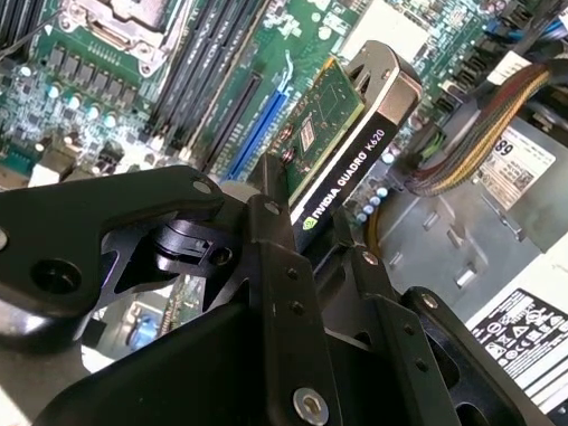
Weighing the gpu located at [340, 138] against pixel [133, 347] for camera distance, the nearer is the gpu located at [340, 138].
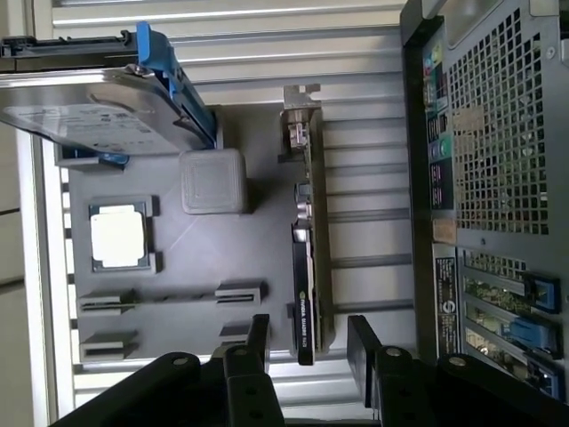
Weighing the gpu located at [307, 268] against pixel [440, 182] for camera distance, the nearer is the gpu located at [307, 268].
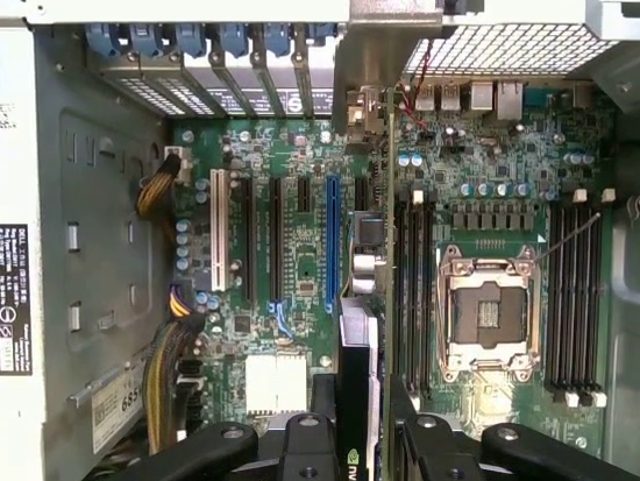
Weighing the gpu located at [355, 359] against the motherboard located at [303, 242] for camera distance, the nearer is the gpu.
